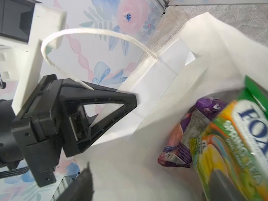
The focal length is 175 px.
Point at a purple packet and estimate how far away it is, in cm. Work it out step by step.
Position in the image: (185, 136)
Opposite edges: (170, 166), (211, 97)
Size in pixels = sqrt((211 - 170)^2 + (166 - 97)^2) = 80 px
Real size: about 12.6 cm
Distance = focal length * real size / size in pixels = 175 * 12.6 / 80 = 27.6 cm
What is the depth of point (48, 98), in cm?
15.8
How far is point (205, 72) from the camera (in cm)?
23.3
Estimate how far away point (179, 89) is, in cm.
23.4
